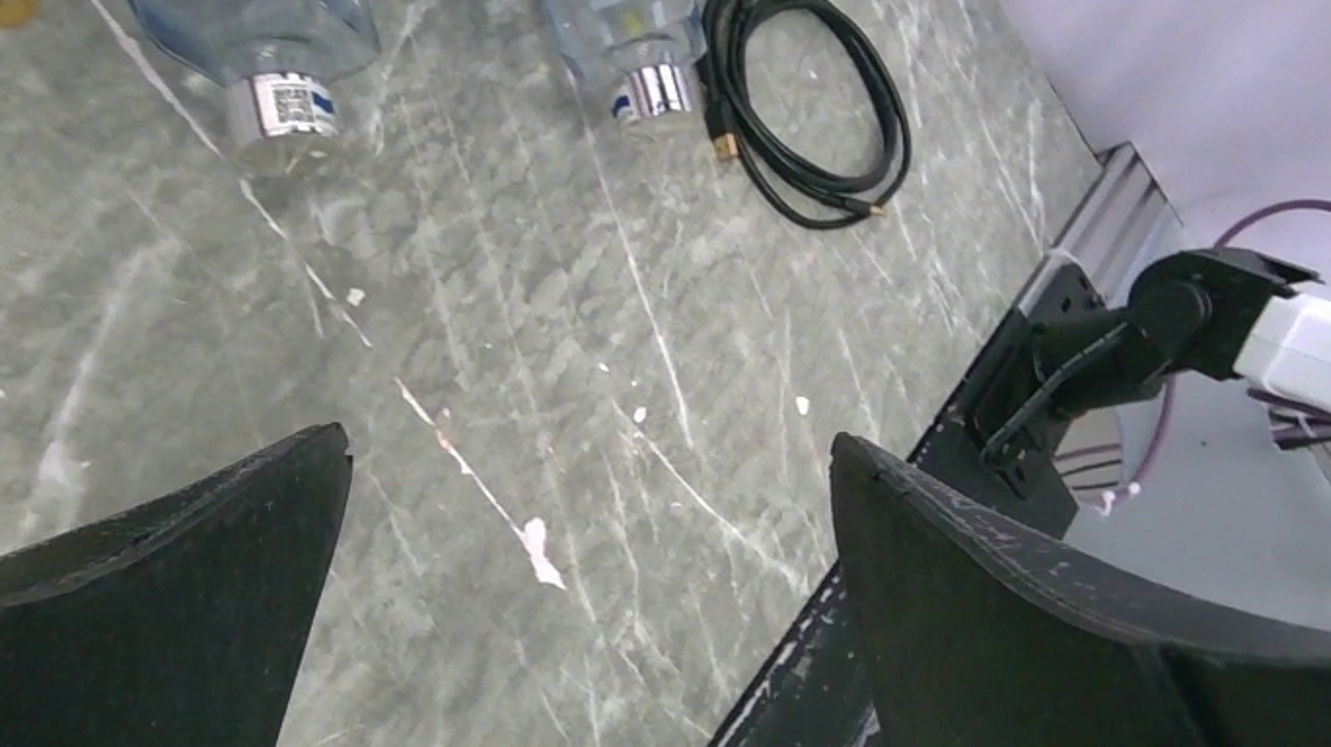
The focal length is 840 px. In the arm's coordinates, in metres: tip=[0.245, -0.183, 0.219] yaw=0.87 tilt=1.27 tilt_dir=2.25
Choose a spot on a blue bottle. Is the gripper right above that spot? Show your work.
Blue bottle: pixel (625, 24)
Where the gripper would land: (328, 547)
Error right in the image ≈ 0.074 m
Error up in the image ≈ 0.206 m
Image right, in the arm's axes = (cos(yaw), sin(yaw)) = (cos(0.87), sin(0.87)) = (0.645, 0.764)
Image up, in the arm's axes = (-sin(yaw), cos(yaw)) = (-0.764, 0.645)
Move = error right × image right + error up × image up = 0.074 × (0.645, 0.764) + 0.206 × (-0.764, 0.645) = (-0.110, 0.189) m
New position = tip + move = (0.245, -0.183) + (-0.110, 0.189) = (0.135, 0.006) m
Distance to move = √((-0.110)² + 0.189²) = 0.219 m
Lined up (within 0.02 m)? 0.219 ≥ 0.02, so no
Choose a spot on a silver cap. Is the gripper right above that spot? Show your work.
Silver cap: pixel (654, 92)
Where the gripper would land: (328, 547)
Error right in the image ≈ 0.091 m
Error up in the image ≈ 0.182 m
Image right, in the arm's axes = (cos(yaw), sin(yaw)) = (cos(0.87), sin(0.87)) = (0.645, 0.764)
Image up, in the arm's axes = (-sin(yaw), cos(yaw)) = (-0.764, 0.645)
Move = error right × image right + error up × image up = 0.091 × (0.645, 0.764) + 0.182 × (-0.764, 0.645) = (-0.080, 0.187) m
New position = tip + move = (0.245, -0.183) + (-0.080, 0.187) = (0.165, 0.004) m
Distance to move = √((-0.080)² + 0.187²) = 0.203 m
Lined up (within 0.02 m)? 0.203 ≥ 0.02, so no
